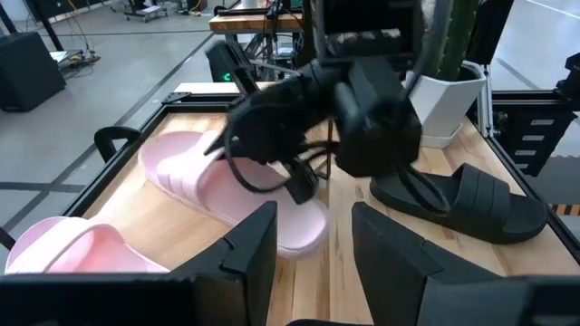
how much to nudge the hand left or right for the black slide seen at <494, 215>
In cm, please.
26.3 right
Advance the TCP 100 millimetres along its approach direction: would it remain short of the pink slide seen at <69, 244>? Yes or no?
yes
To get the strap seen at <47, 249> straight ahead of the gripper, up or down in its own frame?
down
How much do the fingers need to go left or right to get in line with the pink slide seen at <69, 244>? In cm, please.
24.9 left
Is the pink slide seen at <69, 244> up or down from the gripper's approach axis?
down
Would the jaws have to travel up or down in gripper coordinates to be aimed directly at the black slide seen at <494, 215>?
down
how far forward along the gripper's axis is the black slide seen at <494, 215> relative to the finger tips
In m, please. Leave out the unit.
0.252
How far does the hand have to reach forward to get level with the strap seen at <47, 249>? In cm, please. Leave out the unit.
16.6
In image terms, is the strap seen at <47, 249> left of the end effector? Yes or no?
yes
